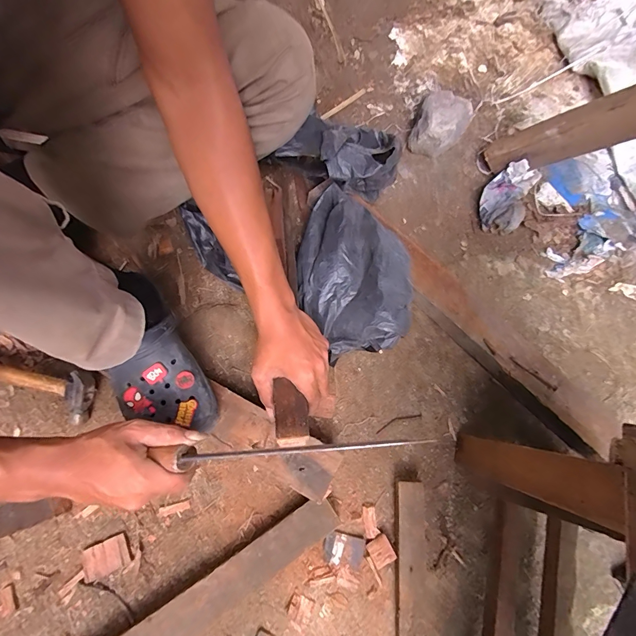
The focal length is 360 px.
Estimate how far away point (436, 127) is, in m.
0.602
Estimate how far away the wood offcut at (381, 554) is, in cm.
47.2
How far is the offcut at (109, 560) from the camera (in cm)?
46.6
